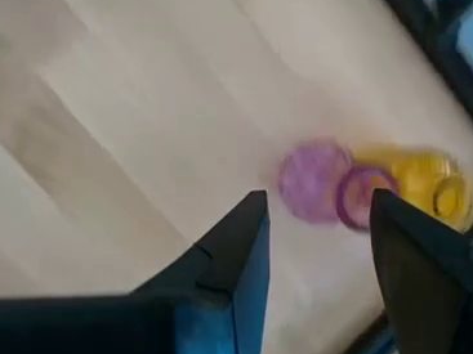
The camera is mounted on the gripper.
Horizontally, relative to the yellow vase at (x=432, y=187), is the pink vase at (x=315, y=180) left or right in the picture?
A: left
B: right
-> A: left
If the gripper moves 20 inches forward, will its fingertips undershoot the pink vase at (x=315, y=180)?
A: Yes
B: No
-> B: No
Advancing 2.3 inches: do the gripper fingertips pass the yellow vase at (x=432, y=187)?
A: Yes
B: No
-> B: No
